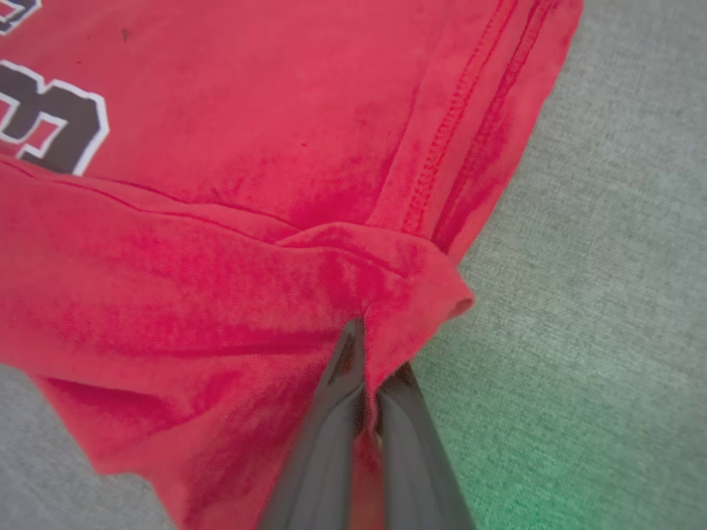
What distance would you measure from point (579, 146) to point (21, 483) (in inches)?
8.17

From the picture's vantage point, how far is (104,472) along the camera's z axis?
4.12 inches

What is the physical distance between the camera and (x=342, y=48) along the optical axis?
0.395ft

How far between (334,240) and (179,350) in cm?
5.4

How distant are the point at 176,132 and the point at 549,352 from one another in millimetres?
132

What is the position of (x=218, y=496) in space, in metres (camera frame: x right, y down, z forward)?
(-0.035, 0.061, 0.096)

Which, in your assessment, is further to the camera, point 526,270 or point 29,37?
point 29,37

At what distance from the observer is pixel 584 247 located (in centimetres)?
10.4

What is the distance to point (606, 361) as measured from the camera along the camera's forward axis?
97 millimetres

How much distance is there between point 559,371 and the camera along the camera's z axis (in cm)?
9.7

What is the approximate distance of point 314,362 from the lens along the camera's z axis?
0.317 feet

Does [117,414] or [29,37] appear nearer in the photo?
[117,414]

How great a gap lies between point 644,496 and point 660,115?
115 mm

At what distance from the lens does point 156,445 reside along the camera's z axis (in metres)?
0.099

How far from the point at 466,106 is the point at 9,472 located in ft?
0.603

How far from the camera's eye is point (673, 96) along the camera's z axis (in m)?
0.115

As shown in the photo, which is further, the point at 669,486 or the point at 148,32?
the point at 148,32

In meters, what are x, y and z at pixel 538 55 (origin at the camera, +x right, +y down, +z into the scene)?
(0.062, -0.070, 0.117)

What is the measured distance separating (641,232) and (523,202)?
35mm

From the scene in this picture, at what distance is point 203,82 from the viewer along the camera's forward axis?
123mm

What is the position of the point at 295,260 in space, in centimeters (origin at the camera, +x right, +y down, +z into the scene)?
(-1.6, -0.1, 10.0)
